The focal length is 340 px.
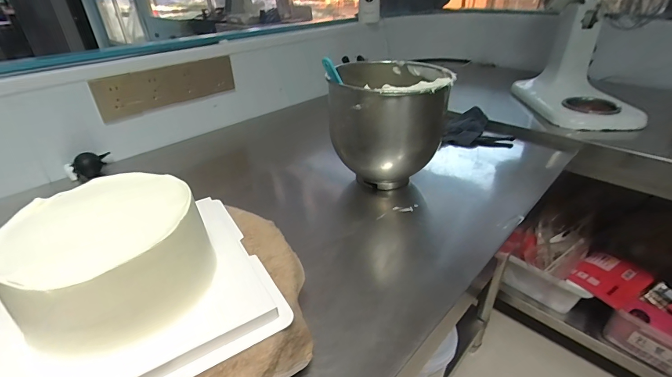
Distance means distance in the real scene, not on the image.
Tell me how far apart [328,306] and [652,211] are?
40.56 inches

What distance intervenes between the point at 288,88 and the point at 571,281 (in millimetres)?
1060

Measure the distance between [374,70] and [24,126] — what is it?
28.18 inches

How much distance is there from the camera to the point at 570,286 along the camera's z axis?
3.425 ft

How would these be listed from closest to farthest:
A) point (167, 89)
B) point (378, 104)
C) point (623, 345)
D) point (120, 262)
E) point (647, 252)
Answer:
point (120, 262) < point (378, 104) < point (167, 89) < point (623, 345) < point (647, 252)

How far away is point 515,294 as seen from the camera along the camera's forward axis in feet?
4.010

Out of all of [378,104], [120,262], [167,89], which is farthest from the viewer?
[167,89]

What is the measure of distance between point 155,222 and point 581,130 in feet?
3.296

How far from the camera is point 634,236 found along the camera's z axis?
43.65 inches

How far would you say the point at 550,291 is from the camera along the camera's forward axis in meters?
1.101

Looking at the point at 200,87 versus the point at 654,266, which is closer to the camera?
the point at 200,87

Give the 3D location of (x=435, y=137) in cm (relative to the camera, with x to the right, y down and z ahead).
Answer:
(18.8, -9.6, 64.8)

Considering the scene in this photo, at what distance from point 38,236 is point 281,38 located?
0.897 meters

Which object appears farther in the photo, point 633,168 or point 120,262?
point 633,168

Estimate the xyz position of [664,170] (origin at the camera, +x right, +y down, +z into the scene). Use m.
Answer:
(0.678, -0.037, 0.709)

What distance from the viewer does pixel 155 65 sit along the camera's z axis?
2.668 ft

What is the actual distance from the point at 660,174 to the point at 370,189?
611 millimetres

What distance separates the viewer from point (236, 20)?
2.281 metres

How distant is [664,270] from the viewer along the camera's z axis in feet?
3.803

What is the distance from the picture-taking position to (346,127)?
59.9 cm

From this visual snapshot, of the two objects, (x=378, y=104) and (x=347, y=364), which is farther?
(x=378, y=104)

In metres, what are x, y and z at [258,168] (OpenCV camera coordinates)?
(-0.253, -0.067, 1.120)

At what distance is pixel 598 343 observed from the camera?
1.044 metres
